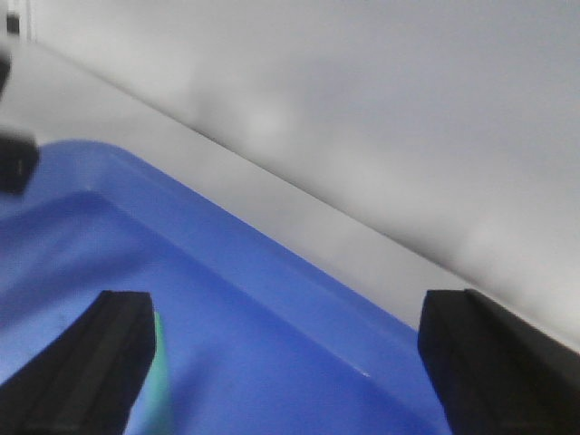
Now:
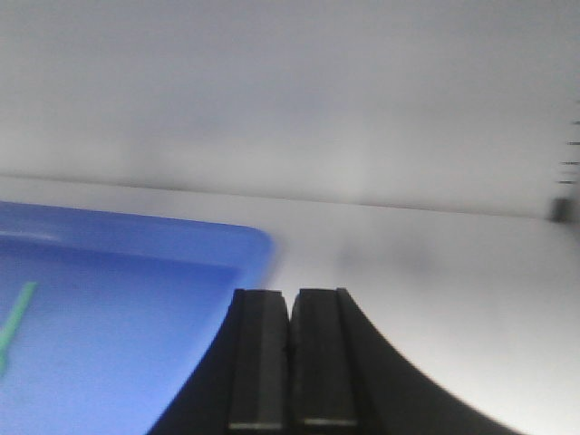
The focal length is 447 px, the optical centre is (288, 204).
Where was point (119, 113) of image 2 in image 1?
[305, 96]
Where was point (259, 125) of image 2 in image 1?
[491, 192]
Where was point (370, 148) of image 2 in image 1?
out of view
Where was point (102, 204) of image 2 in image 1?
[241, 203]
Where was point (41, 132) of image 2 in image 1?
[198, 76]
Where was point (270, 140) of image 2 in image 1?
[494, 217]
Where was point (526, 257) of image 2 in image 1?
out of view
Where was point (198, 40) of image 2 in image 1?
[470, 48]
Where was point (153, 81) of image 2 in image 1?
[373, 75]
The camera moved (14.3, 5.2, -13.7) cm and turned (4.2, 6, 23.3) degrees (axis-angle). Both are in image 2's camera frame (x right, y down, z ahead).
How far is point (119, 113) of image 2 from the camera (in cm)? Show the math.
Match in image 1: (305, 96)
Lens distortion: small
Corrected for the turn = (305, 96) rotated by (-4.2, -6, -23.3) degrees = (222, 140)
Shift in x = 222 - 119 = 103 px
Pixels from centre = 222 - 288 = -66 px
Depth = (focal length × move right - pixels from centre × move ahead) / shift = (447 × 14.3 - (-66) × (-13.7)) / 103 = (6392.1 - 904.2) / 103 = 5487.9 / 103 = 53.3 cm
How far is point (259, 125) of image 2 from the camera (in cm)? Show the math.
Match in image 1: (491, 192)
Lens distortion: small
Corrected for the turn = (491, 192) rotated by (-4.2, -6, -23.3) degrees = (424, 157)
Shift in x = 424 - 259 = 165 px
Pixels from centre = 424 - 288 = 136 px
Depth = (focal length × move right - pixels from centre × move ahead) / shift = (447 × 14.3 - 136 × (-13.7)) / 165 = (6392.1 - (-1863.2)) / 165 = 8255.3 / 165 = 50.0 cm
